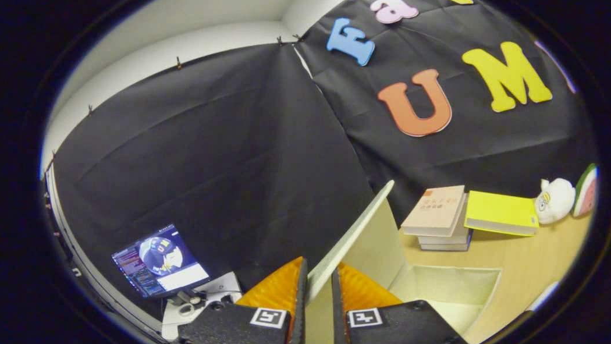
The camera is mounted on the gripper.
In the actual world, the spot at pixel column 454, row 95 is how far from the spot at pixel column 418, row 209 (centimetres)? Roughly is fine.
roughly 57 centimetres

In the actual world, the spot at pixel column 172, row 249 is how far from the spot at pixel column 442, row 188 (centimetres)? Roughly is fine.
roughly 118 centimetres

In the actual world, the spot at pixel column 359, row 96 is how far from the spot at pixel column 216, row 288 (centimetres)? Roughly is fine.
roughly 136 centimetres

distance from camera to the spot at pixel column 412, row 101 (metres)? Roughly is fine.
roughly 0.71 metres

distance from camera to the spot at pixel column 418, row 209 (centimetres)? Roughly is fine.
roughly 52 centimetres

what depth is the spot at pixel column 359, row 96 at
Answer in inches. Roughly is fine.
roughly 37 inches

